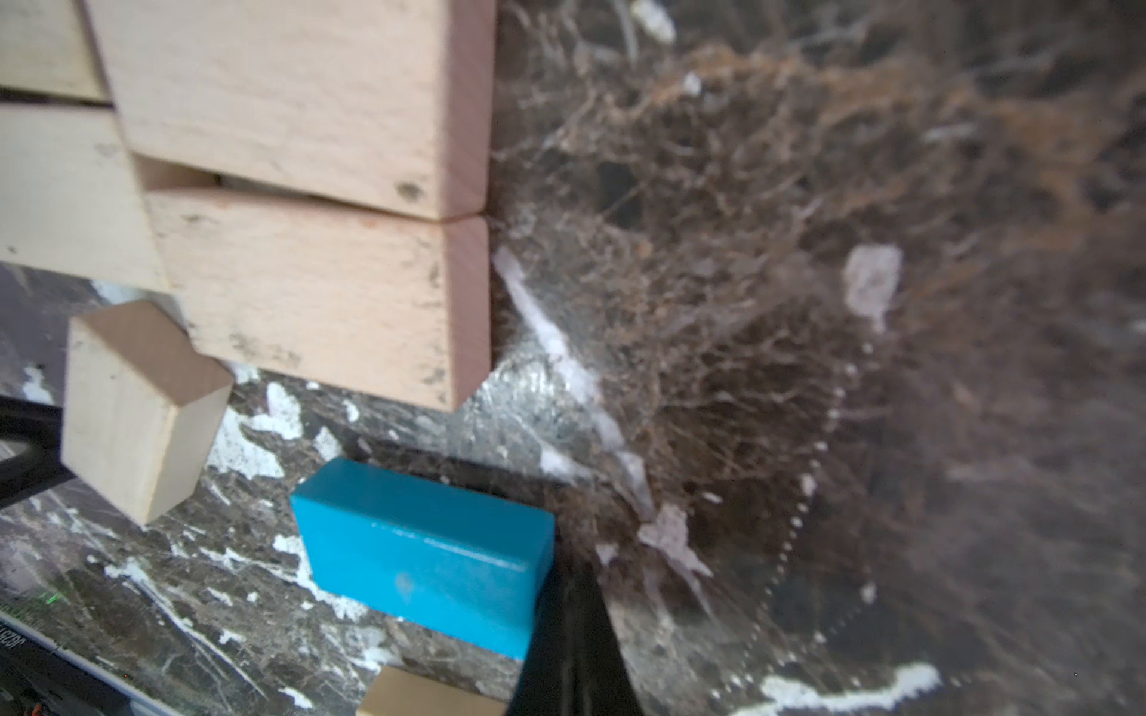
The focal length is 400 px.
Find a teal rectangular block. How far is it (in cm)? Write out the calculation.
Pixel: (421, 552)
Edge pixels: (397, 616), (435, 482)
Size in pixels = sqrt((435 - 397)**2 + (616 - 482)**2) = 139 px
True size ~ 3.2 cm
Distance = focal length * true size / size in pixels = 400 * 3.2 / 139 = 9.2 cm
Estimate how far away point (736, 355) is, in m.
0.067
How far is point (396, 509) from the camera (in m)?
0.087
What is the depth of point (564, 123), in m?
0.062
